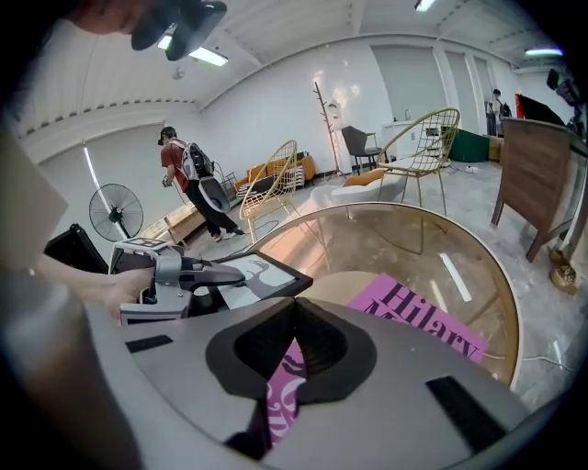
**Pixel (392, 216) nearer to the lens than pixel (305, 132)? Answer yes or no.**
Yes.

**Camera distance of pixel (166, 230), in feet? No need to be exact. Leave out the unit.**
6

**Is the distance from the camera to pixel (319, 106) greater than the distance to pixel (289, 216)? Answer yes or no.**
Yes.

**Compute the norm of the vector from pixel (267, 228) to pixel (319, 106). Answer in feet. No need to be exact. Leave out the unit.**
8

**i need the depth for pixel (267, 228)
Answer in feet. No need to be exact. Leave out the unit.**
5

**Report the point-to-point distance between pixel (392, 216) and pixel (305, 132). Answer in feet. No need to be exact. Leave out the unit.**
9

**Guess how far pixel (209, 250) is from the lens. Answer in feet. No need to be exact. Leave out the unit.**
5

